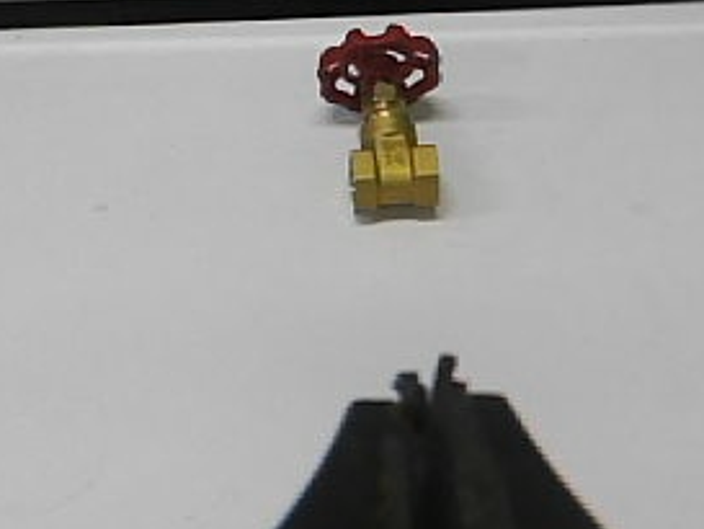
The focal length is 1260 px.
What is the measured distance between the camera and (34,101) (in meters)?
0.548

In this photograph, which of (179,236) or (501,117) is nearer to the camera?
(179,236)

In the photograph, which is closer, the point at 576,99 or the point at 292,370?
the point at 292,370

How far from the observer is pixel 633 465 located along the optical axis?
1.386 ft

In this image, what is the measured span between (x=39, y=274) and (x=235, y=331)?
0.261ft

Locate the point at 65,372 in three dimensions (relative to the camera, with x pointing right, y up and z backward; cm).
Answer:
(-9.9, -3.7, -45.0)

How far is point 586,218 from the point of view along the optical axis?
0.501 metres

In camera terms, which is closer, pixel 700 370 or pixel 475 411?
pixel 475 411

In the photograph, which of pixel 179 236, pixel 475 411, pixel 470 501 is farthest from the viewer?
pixel 179 236

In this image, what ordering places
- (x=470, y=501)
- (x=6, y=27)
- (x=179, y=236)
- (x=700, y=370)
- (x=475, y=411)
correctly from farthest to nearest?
1. (x=6, y=27)
2. (x=179, y=236)
3. (x=700, y=370)
4. (x=475, y=411)
5. (x=470, y=501)

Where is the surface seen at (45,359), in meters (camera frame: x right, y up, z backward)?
(-0.107, -0.033, -0.455)

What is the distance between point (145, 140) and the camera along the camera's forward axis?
532mm

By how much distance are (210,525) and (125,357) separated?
0.251 feet

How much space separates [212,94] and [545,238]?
0.531 ft

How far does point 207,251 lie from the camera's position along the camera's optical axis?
490 millimetres

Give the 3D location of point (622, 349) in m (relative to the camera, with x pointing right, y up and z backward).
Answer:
(0.098, -0.031, -0.455)

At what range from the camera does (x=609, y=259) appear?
48.6 centimetres

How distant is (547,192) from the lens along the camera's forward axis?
0.511 m

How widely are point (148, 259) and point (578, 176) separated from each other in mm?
177

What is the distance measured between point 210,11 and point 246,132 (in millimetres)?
101

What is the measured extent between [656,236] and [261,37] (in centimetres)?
20.5

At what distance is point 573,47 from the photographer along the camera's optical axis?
574 millimetres

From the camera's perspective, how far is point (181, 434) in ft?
1.419
